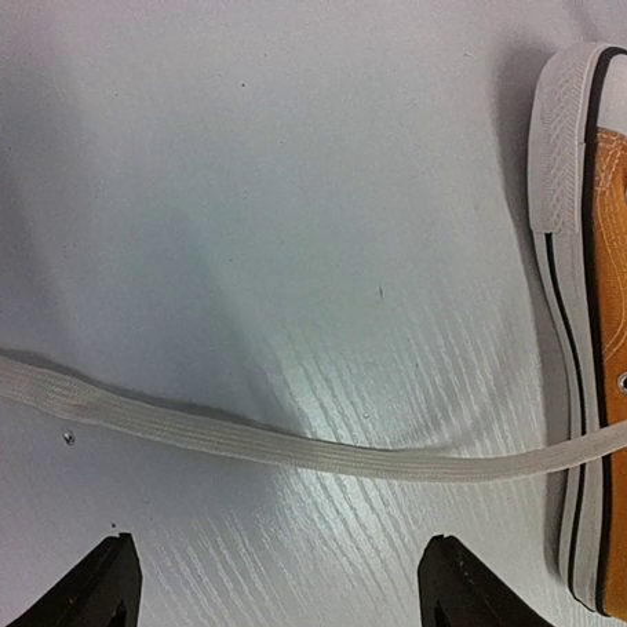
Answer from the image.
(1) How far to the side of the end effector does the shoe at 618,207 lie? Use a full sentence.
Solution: In the left-right direction, the shoe at 618,207 is displaced from the claw by 0.11 m to the right.
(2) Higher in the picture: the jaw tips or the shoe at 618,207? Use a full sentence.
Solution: The shoe at 618,207 is higher in the picture.
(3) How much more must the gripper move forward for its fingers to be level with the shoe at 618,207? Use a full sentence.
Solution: Along the tool axis, the shoe at 618,207 sits beyond the tool tip by 0.07 m.
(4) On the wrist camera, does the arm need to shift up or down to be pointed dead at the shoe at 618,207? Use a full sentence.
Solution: To point straight at the shoe at 618,207, the robot's hand shifts in its camera picture up.
